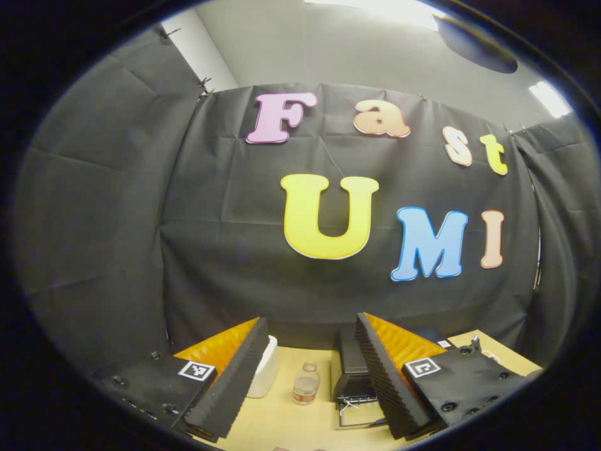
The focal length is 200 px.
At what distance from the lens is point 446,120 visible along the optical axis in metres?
0.687

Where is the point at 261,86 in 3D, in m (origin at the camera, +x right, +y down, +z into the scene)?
(-0.213, -0.826, 0.796)

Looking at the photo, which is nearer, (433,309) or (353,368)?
(353,368)

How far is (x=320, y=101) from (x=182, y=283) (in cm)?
109.2

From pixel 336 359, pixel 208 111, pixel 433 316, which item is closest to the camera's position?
pixel 336 359

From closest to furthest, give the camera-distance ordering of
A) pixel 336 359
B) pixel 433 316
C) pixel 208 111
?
pixel 336 359 → pixel 433 316 → pixel 208 111

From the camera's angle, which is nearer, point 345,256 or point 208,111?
point 345,256

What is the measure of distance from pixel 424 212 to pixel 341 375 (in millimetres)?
687

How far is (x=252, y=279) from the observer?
0.697m

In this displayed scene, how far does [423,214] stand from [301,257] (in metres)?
0.504

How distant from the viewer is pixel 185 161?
748 mm

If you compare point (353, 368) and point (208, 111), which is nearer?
point (353, 368)

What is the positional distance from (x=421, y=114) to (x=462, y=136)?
26.2 cm

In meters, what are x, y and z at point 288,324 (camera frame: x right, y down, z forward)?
(-0.049, 0.430, 0.684)

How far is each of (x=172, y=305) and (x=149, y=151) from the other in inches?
29.42

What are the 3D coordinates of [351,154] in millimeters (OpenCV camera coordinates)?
(196, -315, 721)

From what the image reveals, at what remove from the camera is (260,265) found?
0.698m

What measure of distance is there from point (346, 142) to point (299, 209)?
367mm

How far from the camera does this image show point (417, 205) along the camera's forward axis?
2.249ft

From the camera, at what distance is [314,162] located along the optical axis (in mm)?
731

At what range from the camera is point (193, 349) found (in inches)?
3.28

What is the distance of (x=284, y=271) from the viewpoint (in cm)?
69.2

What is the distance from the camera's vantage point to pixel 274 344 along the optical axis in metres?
0.506
